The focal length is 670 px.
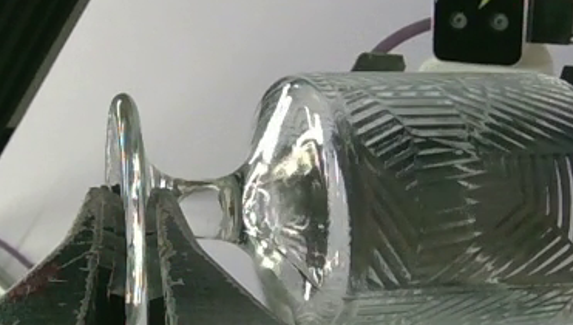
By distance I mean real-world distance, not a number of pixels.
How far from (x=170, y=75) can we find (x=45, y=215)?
0.253 m

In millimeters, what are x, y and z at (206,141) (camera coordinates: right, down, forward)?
(-95, -24, 779)

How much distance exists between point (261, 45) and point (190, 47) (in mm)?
84

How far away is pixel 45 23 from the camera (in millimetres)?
2669

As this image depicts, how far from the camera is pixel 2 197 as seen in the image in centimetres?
84.4

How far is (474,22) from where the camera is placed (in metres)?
0.334

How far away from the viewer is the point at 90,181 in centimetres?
81.5

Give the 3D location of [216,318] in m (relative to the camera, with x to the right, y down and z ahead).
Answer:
(-0.008, 0.018, 0.079)

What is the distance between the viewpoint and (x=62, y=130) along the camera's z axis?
2.667 feet

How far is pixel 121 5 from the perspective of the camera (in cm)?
77.7

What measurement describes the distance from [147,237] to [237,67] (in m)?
0.663

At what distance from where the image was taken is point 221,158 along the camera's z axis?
77.7 centimetres

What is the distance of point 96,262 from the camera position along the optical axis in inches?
3.76

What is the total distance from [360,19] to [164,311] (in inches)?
26.55

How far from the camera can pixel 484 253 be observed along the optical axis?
175 millimetres

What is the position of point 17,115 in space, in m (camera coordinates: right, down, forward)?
(-1.238, -0.211, 2.918)
